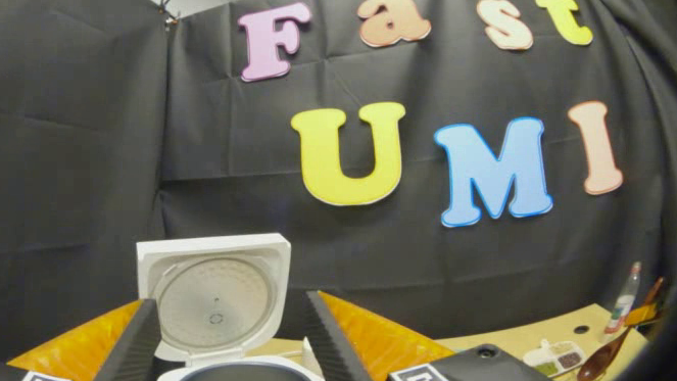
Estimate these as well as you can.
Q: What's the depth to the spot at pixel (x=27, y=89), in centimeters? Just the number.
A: 51.7
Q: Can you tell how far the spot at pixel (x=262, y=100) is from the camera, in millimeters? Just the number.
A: 1037
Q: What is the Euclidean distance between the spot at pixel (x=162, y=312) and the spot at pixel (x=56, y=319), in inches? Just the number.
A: 21.6
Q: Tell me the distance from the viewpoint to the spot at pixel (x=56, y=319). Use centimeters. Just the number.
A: 58.3
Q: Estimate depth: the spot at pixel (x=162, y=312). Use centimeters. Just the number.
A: 41.3
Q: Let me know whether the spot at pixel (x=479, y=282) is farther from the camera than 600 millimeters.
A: yes
